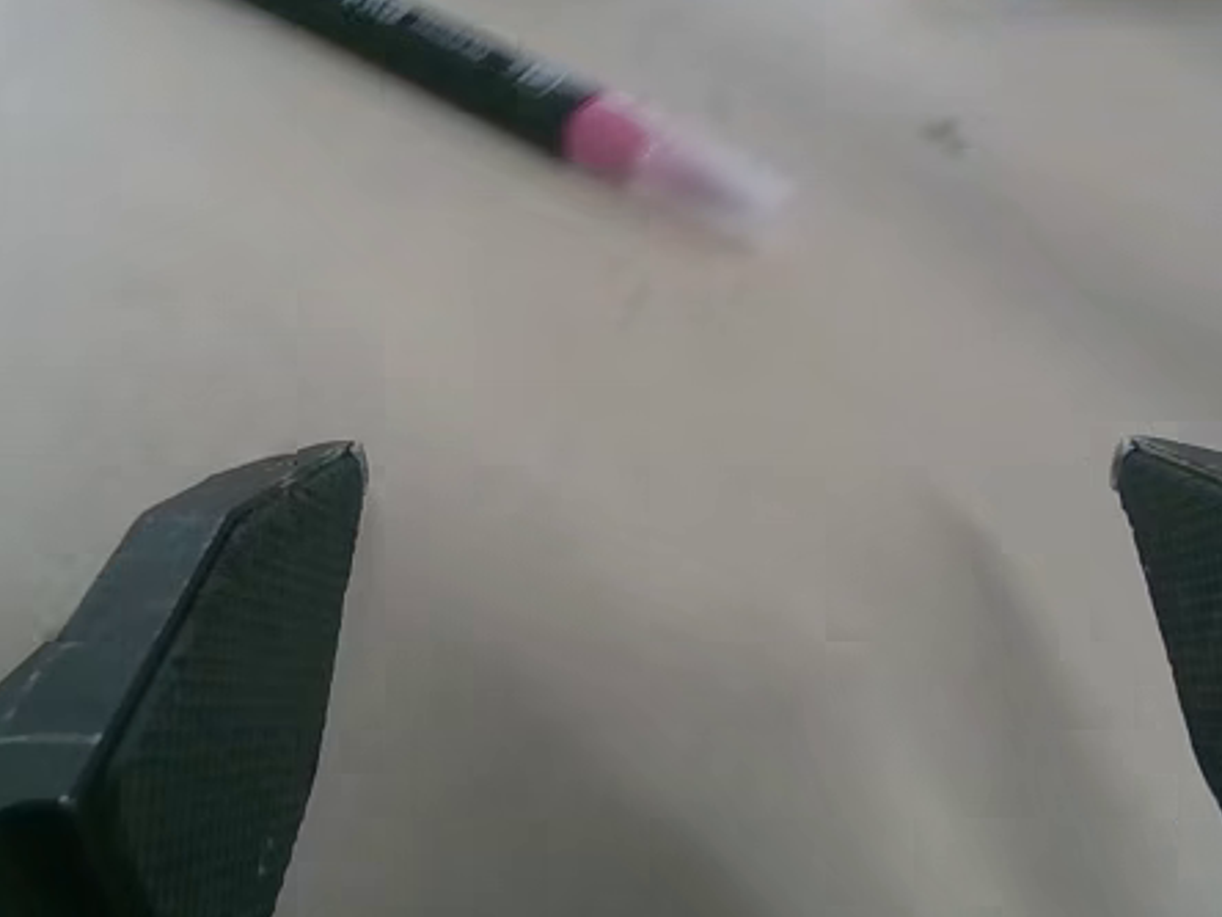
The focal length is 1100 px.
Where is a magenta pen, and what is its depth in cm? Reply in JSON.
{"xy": [584, 125], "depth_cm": 14.9}
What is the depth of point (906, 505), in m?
0.122
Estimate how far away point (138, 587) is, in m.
0.068
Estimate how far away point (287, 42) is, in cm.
16.1
